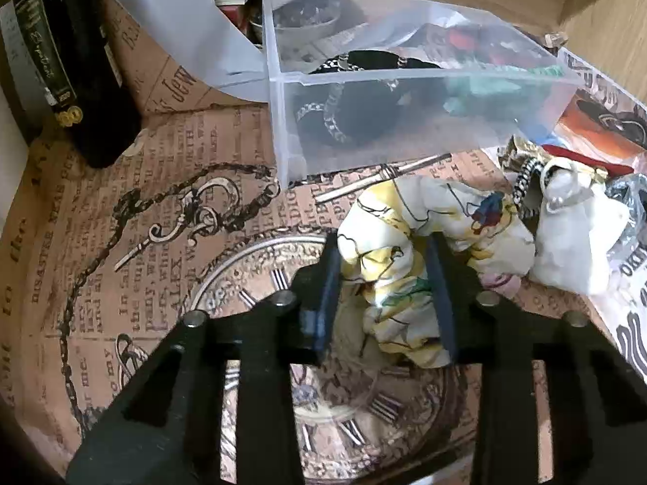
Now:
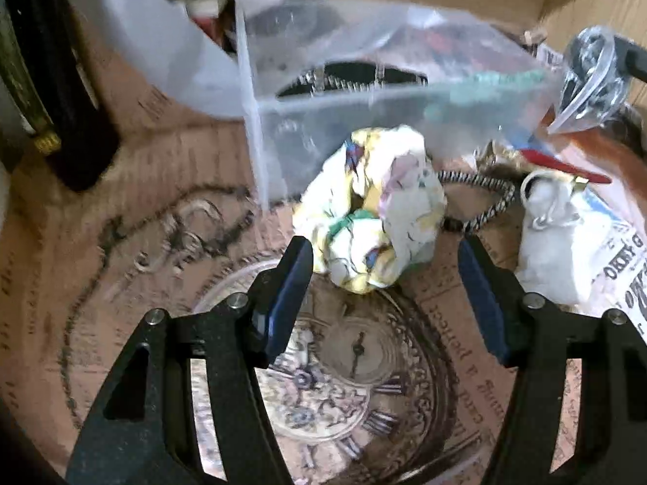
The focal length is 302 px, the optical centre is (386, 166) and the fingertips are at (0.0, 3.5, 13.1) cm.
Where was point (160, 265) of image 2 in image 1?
[173, 237]
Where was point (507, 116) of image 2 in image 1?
[527, 110]
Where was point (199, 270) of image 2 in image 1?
[213, 242]
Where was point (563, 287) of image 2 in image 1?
[581, 275]
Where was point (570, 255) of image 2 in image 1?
[588, 242]
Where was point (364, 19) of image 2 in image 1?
[387, 16]
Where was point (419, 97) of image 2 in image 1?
[440, 85]
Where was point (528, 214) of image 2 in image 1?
[545, 198]
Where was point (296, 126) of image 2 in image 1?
[319, 107]
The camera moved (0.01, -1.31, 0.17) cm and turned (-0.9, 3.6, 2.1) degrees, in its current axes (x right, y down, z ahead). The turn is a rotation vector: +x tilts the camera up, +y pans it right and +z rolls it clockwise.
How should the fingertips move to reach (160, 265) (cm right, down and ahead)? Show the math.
Match in image 1: (173, 237)
Lens distortion: too large to triangulate
Depth ≈ 12.7 cm
Right of the camera ≈ -12.8 cm
Down from the camera ≈ 5.6 cm
From the fingertips = (right, down, depth) - fingertips = (-12.8, 5.6, 12.7) - (0.0, 3.5, 13.1) = (-12.8, 2.1, -0.4) cm
Between the fingers? no
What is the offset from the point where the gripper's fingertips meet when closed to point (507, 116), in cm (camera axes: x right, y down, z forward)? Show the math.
Match in image 1: (527, 110)
Lens distortion: too large to triangulate
Depth ≈ 22.2 cm
Right of the camera ≈ 9.6 cm
Down from the camera ≈ -4.0 cm
From the fingertips = (right, down, depth) - fingertips = (9.6, -4.0, 22.2) - (0.0, 3.5, 13.1) = (9.6, -7.5, 9.1) cm
Between the fingers? no
